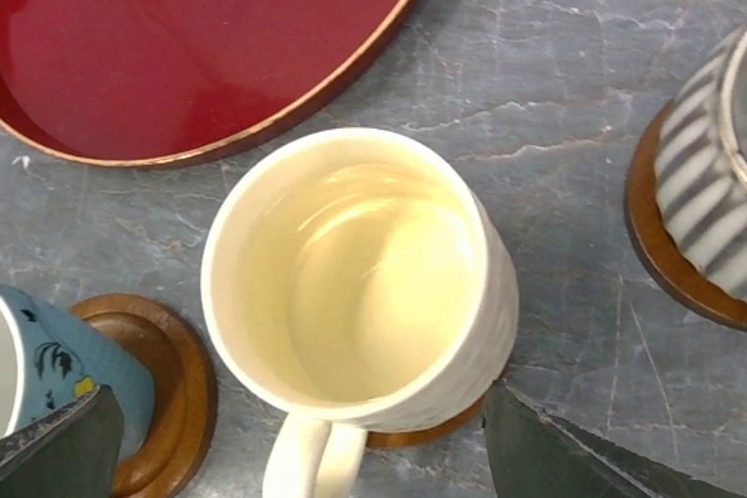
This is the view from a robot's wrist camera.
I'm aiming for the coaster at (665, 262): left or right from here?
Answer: right
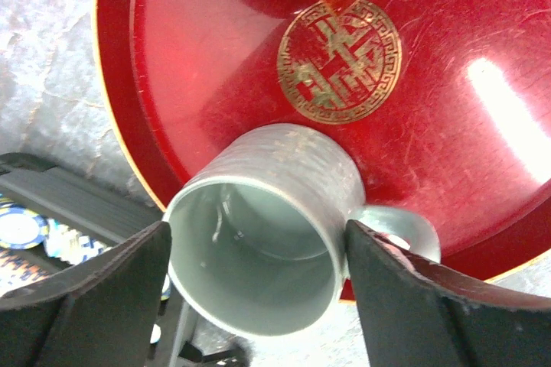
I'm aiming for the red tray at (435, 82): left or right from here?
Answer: right
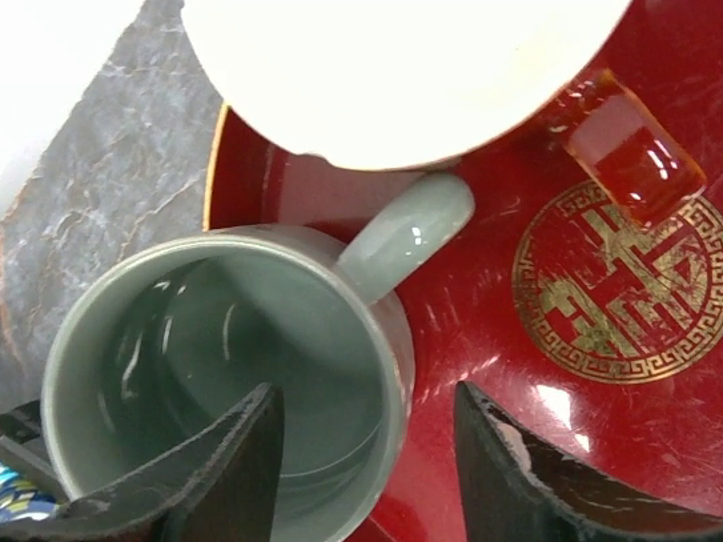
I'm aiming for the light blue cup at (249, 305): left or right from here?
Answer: left
